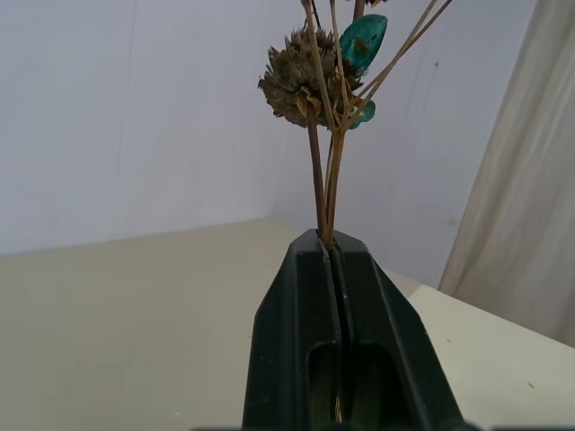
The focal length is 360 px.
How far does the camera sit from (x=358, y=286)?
69mm

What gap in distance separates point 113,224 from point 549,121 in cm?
145.3

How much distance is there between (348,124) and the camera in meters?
0.10

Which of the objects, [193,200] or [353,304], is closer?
[353,304]

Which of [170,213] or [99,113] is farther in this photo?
[170,213]

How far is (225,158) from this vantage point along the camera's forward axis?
0.71 meters

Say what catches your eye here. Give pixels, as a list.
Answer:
- stems [325, 193]

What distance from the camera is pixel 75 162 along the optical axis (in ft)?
1.58

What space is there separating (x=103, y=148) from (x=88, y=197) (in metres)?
0.08

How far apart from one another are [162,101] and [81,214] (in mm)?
211

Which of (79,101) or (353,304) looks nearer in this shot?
(353,304)

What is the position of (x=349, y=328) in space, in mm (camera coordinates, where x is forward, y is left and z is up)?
(63, -11, -20)

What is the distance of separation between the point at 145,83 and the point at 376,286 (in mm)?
556

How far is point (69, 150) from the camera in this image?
0.47 meters

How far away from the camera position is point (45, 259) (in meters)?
0.47

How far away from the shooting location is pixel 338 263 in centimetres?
7.5

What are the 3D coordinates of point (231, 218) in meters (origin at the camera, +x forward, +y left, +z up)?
(0.784, 0.123, -0.004)

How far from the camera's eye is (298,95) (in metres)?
0.10
